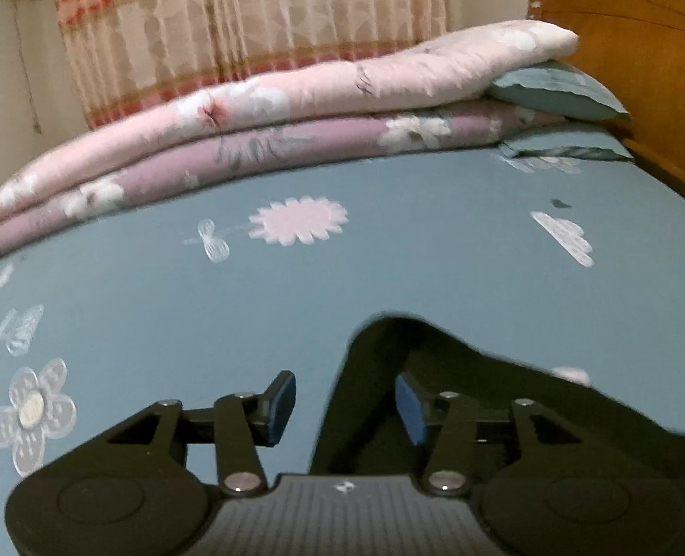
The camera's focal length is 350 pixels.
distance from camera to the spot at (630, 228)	0.431 meters
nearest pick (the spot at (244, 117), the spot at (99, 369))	the spot at (99, 369)
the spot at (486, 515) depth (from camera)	0.046 meters
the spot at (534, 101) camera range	0.639 meters
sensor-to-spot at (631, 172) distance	0.608 meters
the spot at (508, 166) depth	0.626 meters
